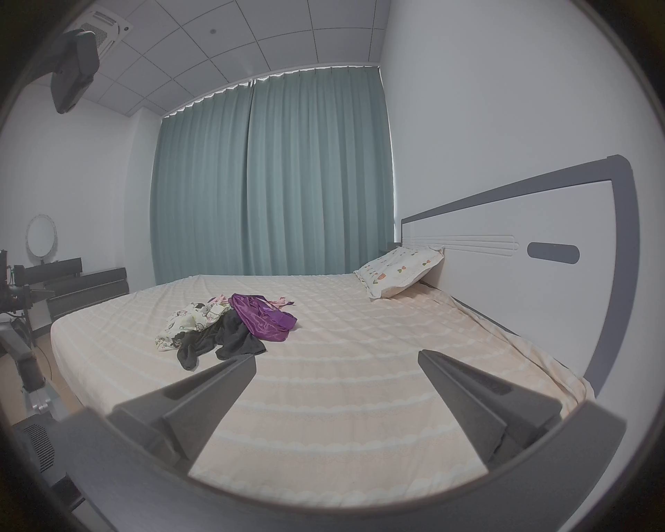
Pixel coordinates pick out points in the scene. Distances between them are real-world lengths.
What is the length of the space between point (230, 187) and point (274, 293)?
5.072ft

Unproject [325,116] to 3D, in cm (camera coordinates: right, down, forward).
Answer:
(-7.4, -165.8, 162.7)

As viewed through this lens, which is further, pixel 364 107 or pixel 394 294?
pixel 364 107

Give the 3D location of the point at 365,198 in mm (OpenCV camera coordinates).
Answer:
(353, -696, 1767)

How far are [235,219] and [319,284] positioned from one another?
53.22 inches

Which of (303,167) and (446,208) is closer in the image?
(446,208)

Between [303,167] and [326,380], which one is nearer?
[326,380]

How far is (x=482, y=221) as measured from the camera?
0.503 m

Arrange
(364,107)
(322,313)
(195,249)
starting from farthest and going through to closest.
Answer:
(195,249)
(364,107)
(322,313)

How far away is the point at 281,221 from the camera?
181.3 cm

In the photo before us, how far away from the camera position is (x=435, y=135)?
0.757 m

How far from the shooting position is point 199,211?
1.840 meters

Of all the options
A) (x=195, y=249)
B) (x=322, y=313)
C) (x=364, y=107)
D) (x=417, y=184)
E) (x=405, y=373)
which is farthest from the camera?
(x=195, y=249)

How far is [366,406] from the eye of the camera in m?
0.266

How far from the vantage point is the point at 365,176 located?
172.7cm

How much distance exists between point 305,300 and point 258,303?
0.248 meters

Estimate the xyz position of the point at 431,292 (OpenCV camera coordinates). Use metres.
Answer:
(0.517, 0.134, 0.851)

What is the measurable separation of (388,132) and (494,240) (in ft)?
5.803

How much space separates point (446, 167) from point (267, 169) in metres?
1.715

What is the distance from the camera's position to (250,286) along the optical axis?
3.825 feet

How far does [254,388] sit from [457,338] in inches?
21.98

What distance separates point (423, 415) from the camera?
225mm

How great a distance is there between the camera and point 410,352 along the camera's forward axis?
415mm
